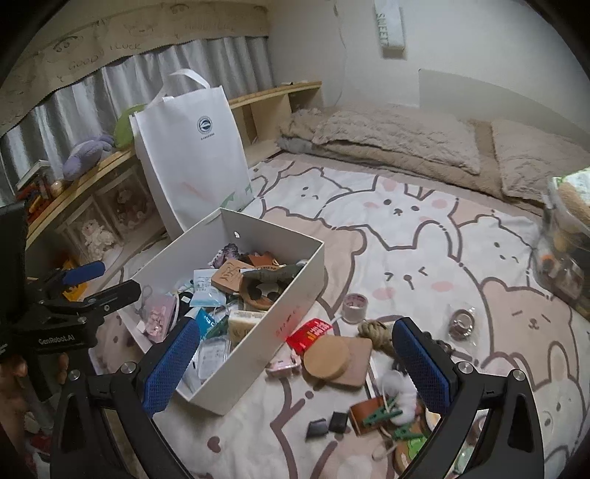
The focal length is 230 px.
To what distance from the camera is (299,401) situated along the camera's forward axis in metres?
0.283

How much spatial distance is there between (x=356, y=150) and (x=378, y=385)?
2.563 feet

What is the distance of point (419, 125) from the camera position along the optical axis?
70.1cm

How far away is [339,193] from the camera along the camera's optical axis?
66.3 cm

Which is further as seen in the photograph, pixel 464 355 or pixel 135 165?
pixel 135 165

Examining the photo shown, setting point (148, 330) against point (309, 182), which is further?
point (309, 182)

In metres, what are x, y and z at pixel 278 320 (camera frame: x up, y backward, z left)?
(-0.093, -0.309, 0.025)

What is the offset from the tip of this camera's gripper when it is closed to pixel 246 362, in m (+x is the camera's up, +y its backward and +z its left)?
(-0.108, -0.142, 0.067)

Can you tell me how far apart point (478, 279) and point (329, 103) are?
1.214 meters

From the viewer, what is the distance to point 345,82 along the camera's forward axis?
973 millimetres

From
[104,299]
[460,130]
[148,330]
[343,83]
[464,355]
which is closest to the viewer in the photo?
[104,299]

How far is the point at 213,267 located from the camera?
45.1cm

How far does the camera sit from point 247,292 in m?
0.363

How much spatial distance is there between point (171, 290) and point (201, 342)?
0.531ft

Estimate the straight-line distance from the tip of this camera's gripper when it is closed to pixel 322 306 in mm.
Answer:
289

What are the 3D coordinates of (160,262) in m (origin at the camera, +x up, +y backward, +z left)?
(-0.018, -0.388, 0.267)

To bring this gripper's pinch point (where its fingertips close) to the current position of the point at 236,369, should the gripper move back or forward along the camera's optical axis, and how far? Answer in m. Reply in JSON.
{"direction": "forward", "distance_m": 0.125}

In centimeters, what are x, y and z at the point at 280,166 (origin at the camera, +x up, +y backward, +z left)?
(33.9, -84.0, 6.5)

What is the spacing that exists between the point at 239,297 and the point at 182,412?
0.232 meters

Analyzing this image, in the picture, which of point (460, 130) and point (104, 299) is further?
point (460, 130)

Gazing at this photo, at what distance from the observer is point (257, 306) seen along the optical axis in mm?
344

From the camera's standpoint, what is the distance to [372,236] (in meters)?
0.521

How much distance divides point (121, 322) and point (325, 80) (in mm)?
1427

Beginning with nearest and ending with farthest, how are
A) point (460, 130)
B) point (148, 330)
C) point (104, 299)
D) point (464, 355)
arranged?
1. point (104, 299)
2. point (464, 355)
3. point (148, 330)
4. point (460, 130)

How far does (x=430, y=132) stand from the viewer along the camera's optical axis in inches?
26.53

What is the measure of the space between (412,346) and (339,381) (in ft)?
0.773

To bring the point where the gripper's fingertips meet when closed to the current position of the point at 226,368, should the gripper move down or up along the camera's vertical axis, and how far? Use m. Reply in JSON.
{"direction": "down", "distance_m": 0.098}
